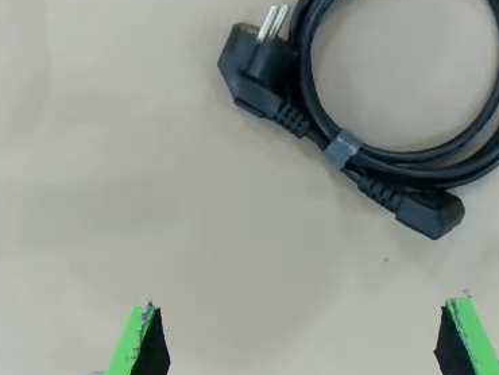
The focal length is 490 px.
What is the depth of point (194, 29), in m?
0.256
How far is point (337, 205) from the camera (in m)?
0.271
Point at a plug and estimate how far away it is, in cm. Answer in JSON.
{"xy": [256, 60], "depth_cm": 23.2}
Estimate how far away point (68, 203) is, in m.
0.266
